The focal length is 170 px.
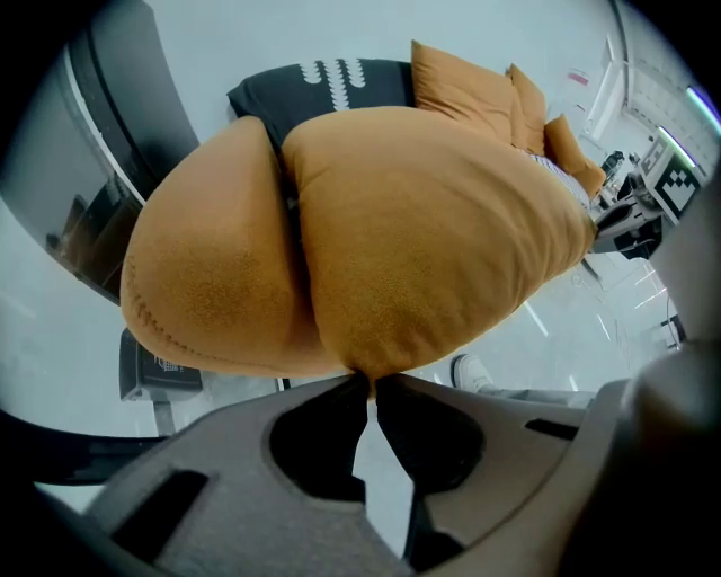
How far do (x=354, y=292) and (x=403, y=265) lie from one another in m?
0.035

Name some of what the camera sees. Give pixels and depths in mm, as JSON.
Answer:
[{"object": "orange cushion", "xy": [439, 225], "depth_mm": 98}]

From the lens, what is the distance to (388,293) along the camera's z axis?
0.337 feet

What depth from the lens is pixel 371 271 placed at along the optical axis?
10.5 cm

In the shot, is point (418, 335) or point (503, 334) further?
point (503, 334)

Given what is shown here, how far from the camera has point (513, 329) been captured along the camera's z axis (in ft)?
1.828

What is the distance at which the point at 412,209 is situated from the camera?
3.93 inches

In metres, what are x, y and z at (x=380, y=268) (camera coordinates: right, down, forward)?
(0.009, -0.012, 0.104)

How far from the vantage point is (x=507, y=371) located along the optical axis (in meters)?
0.491

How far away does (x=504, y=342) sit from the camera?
0.537 metres

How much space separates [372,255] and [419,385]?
8.1 centimetres

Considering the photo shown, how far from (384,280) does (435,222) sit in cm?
4.8

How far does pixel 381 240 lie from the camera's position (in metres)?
0.104

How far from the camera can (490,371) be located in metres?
0.493

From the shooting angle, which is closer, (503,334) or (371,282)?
(371,282)

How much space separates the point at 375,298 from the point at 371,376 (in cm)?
5.2

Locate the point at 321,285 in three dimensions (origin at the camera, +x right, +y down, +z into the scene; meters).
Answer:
(-0.029, -0.002, 0.111)
